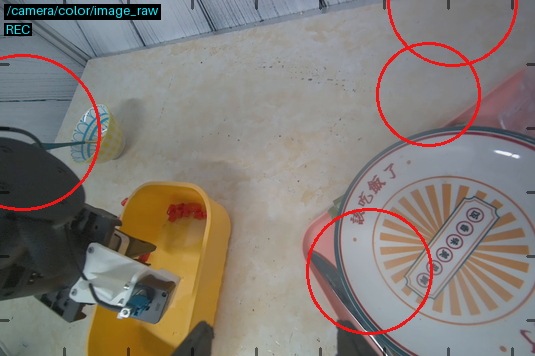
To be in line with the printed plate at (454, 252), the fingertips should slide 0.165 m right.
